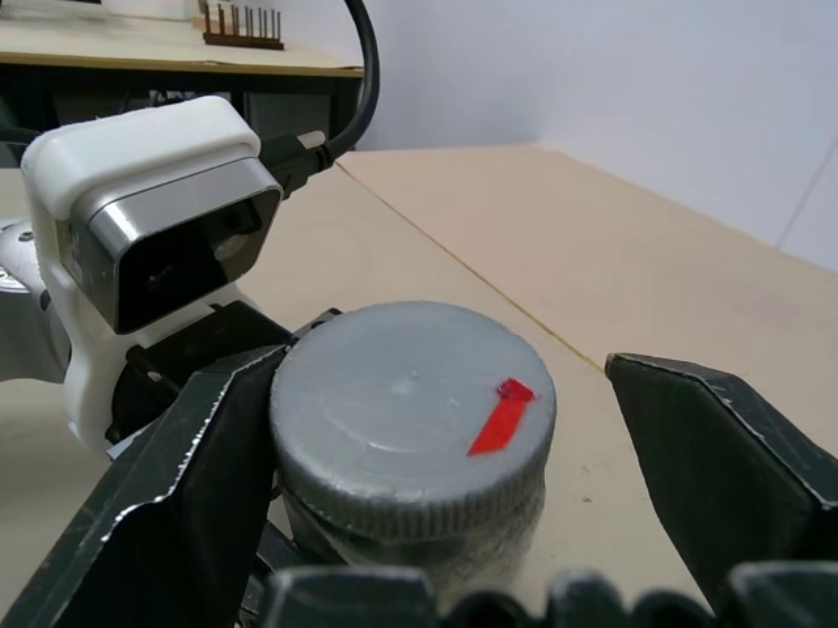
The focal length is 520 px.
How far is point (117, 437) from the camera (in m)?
0.15
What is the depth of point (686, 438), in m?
0.08
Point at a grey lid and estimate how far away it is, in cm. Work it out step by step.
Pixel: (385, 395)
Edge pixels: (271, 421), (554, 421)
Span in the image = 554 - 271 = 283 px
Physical span ≈ 4.3 cm
Depth = focal length · physical span / span in the image = 520 · 4.3 / 283 = 7.9 cm
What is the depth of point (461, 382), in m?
0.09
